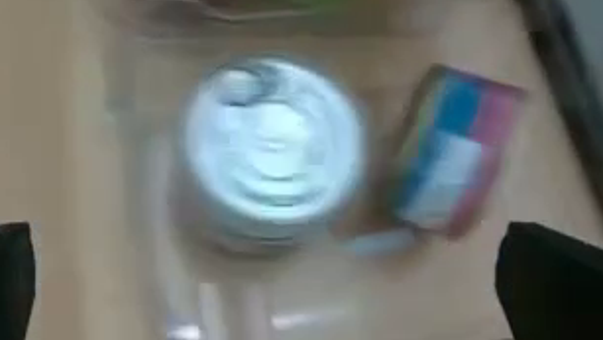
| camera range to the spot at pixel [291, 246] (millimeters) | 343 |
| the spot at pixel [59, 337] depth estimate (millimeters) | 297 |
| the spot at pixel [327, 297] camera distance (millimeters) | 338 |
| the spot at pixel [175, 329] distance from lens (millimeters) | 313 |
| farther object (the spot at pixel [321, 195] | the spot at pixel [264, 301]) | spot at pixel [264, 301] |
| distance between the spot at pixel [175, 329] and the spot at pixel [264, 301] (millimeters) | 47 |
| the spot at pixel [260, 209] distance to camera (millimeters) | 273 |
